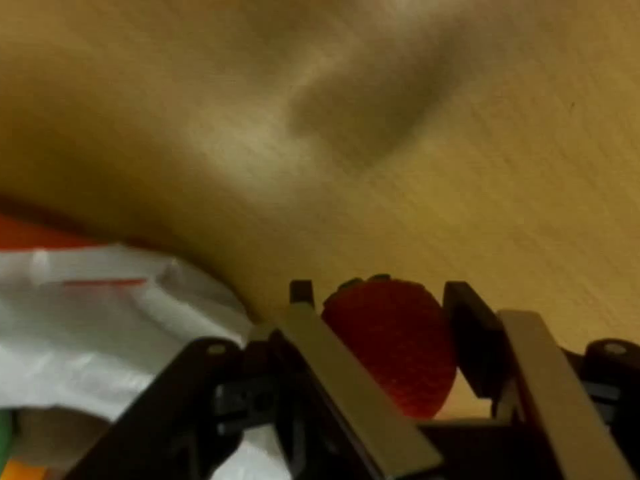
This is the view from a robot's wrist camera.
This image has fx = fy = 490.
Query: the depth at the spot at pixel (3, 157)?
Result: 21.3 cm
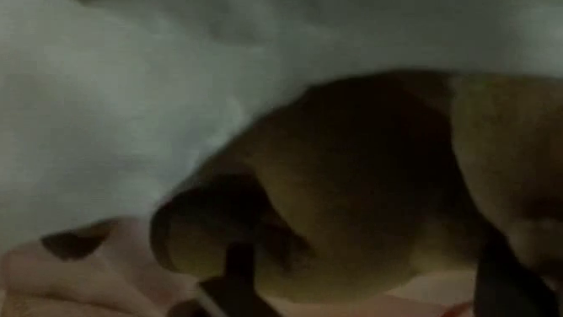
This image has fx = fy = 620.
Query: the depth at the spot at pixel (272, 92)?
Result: 11.3 cm
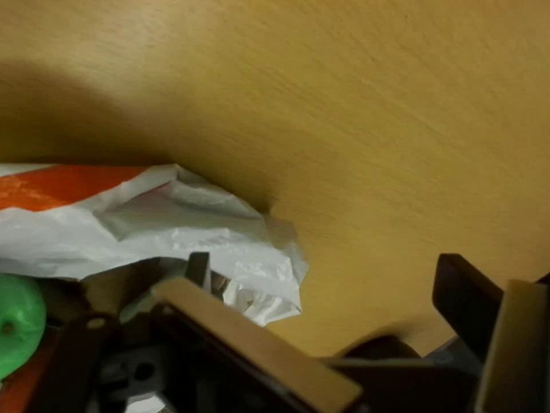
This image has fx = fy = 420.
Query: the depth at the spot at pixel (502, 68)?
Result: 35.8 cm
